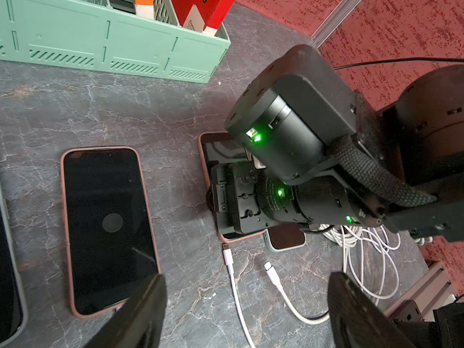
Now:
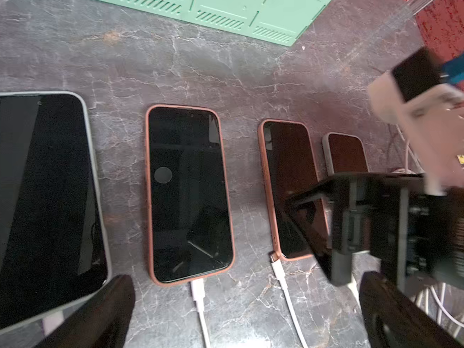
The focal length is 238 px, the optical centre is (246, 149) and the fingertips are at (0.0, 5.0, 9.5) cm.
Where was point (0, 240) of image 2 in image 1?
out of view
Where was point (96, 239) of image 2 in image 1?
[9, 287]
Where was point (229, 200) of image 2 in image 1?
[152, 227]
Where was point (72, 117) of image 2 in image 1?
out of view
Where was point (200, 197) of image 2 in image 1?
[122, 228]
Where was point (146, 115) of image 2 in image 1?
[61, 160]
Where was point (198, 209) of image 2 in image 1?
[120, 240]
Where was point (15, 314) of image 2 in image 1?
out of view
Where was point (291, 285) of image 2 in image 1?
[221, 293]
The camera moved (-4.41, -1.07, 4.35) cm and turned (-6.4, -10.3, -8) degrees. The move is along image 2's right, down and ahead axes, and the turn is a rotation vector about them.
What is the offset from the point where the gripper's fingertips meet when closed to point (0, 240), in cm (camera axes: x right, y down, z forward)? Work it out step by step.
Same point in image 1: out of view, so can't triangulate
Depth by eye ≈ 15.2 cm
Right of the camera ≈ -15.9 cm
Down from the camera ≈ 5.5 cm
From the fingertips = (right, down, depth) - fingertips = (-15.9, 5.5, 15.2) - (0.0, 5.0, 9.5) = (-15.9, 0.5, 5.7) cm
Between the fingers? no
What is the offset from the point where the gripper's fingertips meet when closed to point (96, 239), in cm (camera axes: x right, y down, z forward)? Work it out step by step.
Same point in image 1: (9, 287)
Lens distortion: small, but non-square pixels can throw off triangulation
Depth by eye ≈ 17.6 cm
Right of the camera ≈ -11.2 cm
Down from the camera ≈ 6.3 cm
From the fingertips = (right, down, depth) - fingertips = (-11.2, 6.3, 17.6) - (0.0, 5.0, 9.5) = (-11.2, 1.3, 8.1) cm
Between the fingers? no
